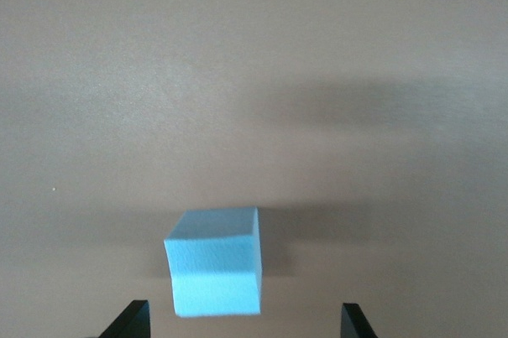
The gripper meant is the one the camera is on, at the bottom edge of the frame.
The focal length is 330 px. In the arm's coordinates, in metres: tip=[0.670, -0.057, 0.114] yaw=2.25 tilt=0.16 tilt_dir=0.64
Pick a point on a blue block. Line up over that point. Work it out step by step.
Blue block: pixel (215, 262)
Where the gripper would land: (250, 274)
Offset right in the image ≈ -0.023 m
Offset up in the image ≈ 0.008 m
Image right, in the arm's axes = (cos(yaw), sin(yaw)) = (cos(2.25), sin(2.25)) = (-0.628, 0.778)
Image up, in the arm's axes = (-sin(yaw), cos(yaw)) = (-0.778, -0.628)
Move = offset right × image right + offset up × image up = -0.023 × (-0.628, 0.778) + 0.008 × (-0.778, -0.628) = (0.008, -0.023) m
Goal = tip + move = (0.670, -0.057) + (0.008, -0.023) = (0.678, -0.080) m
Distance to move = √(0.008² + (-0.023)²) = 0.024 m
Lined up to begin with (within 0.02 m)? 0.024 ≥ 0.02, so no
